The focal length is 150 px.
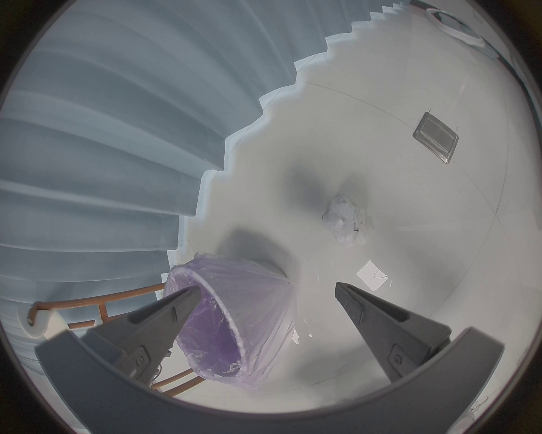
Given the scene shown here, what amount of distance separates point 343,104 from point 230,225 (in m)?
0.522

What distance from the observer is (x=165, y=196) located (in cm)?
41.4

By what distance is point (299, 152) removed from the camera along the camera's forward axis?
15.39 inches

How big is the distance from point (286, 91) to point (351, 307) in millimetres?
613

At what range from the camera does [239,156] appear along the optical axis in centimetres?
49.4

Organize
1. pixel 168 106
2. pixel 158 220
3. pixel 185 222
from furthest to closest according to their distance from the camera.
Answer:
pixel 185 222
pixel 158 220
pixel 168 106

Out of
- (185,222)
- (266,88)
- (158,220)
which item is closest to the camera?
(266,88)

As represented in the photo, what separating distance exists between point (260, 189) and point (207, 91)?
1.047 feet

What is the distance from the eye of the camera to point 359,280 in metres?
0.294

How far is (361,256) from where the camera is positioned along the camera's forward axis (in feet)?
0.980

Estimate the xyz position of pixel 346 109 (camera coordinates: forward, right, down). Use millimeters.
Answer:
(330, 218, -306)

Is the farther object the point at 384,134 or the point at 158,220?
the point at 158,220

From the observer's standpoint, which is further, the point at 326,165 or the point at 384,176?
the point at 326,165

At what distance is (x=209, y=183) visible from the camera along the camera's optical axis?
0.558 meters

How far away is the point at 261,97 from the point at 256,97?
7.7 centimetres

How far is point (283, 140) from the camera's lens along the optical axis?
417 millimetres

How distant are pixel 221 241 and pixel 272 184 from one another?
27.1 cm

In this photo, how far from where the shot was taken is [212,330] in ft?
0.876

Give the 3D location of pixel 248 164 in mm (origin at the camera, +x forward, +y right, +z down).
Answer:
(473, -74, -177)

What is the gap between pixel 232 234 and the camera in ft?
1.577

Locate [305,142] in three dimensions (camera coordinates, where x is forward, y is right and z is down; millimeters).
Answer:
(384, 100, -211)

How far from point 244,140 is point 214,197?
9.48 inches

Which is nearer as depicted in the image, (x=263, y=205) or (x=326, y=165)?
(x=326, y=165)
